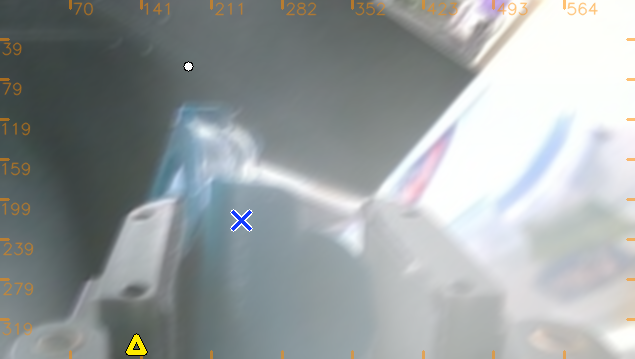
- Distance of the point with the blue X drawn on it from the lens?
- 0.10 m
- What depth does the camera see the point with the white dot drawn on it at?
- 1.57 m
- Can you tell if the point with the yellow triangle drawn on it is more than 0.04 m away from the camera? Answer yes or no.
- Yes
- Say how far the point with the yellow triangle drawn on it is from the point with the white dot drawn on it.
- 1.56 m
